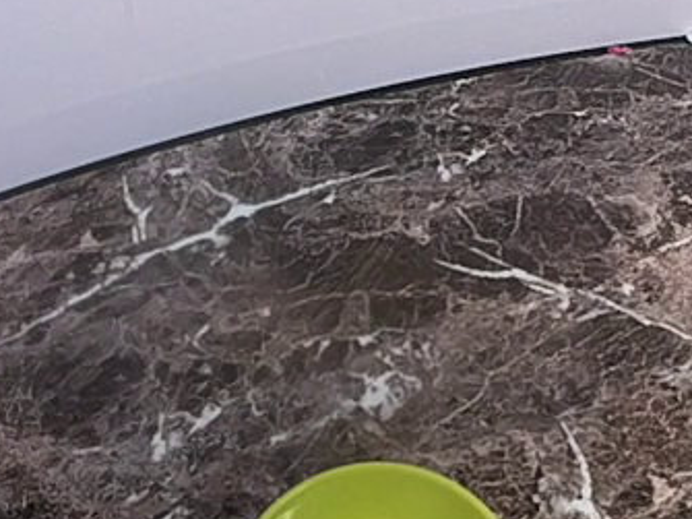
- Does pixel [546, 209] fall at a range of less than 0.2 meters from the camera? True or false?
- false
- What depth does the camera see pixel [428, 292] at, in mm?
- approx. 401 millimeters
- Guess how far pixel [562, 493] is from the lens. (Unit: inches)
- approx. 12.4 inches
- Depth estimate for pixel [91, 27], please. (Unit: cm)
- approx. 45.2 centimeters
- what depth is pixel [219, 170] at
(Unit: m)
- approx. 0.486 meters
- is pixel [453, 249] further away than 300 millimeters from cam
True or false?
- true
